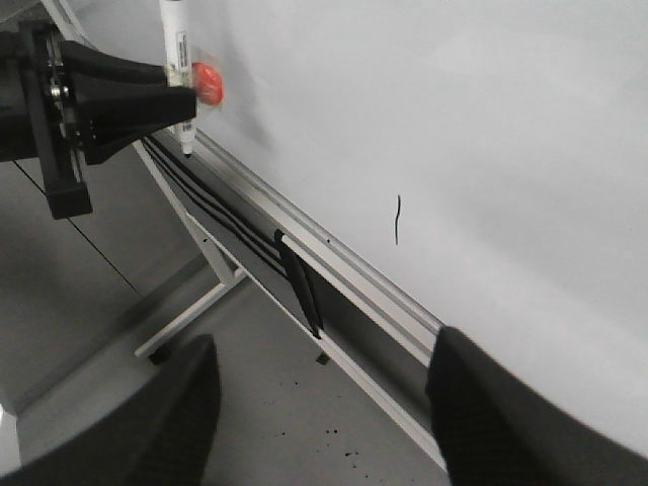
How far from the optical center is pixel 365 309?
1.654 ft

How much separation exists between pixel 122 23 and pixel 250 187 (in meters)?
0.20

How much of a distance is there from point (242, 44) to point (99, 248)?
3.155ft

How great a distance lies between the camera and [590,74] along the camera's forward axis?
0.515 ft

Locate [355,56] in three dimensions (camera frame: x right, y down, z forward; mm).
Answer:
(13, -84, 238)

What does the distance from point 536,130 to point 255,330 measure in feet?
4.07

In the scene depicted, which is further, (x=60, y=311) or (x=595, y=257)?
(x=60, y=311)

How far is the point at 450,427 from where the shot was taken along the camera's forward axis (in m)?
0.10

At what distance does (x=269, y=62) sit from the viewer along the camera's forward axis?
30.5 centimetres

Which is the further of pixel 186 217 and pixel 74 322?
pixel 74 322

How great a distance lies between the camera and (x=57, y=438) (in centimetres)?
126.2

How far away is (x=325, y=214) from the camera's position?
0.40 meters

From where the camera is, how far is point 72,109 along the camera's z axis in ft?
0.87

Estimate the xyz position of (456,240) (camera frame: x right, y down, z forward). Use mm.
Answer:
(71, 4, 276)

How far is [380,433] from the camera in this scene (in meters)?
1.15

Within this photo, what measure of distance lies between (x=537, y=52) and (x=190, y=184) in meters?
0.62

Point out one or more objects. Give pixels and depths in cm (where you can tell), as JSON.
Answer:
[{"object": "small dark block", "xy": [320, 356]}, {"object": "grey floor", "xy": [273, 406], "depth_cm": 122.7}]

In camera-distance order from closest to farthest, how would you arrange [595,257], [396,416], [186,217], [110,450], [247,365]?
[110,450] → [595,257] → [396,416] → [186,217] → [247,365]
